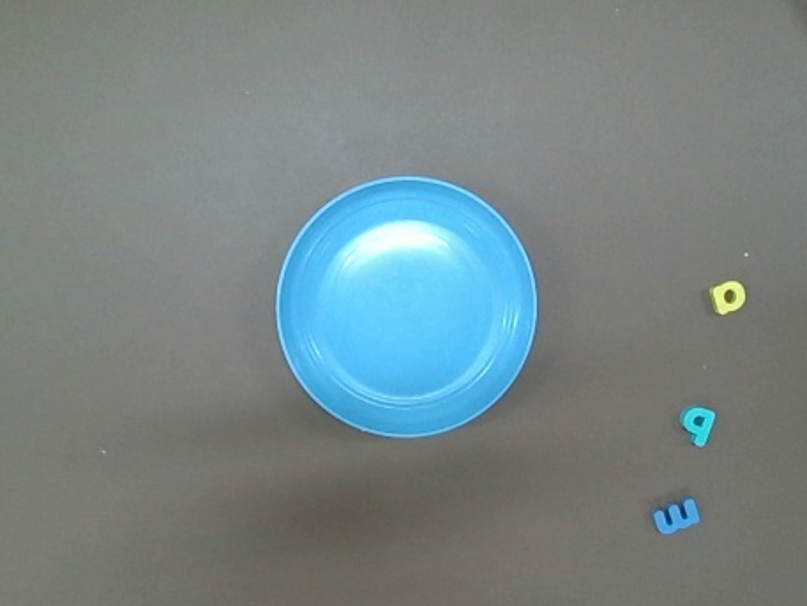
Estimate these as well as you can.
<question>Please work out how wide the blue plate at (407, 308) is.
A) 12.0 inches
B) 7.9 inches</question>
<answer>B</answer>
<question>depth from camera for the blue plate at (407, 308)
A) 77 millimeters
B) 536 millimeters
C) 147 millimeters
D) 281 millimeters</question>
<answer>B</answer>
